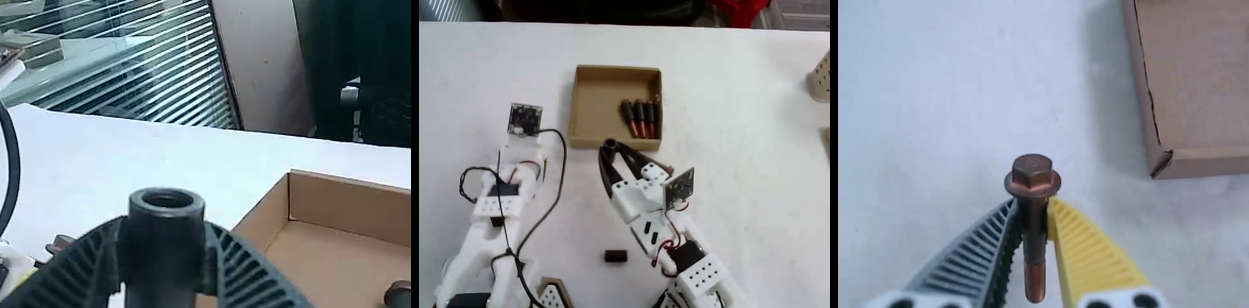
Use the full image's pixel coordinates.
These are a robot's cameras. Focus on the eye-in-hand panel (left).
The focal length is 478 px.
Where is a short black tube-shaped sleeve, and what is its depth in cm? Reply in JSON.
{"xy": [165, 303], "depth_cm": 12.1}
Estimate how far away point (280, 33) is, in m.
1.235
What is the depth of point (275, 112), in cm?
122.2
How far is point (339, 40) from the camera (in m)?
1.377
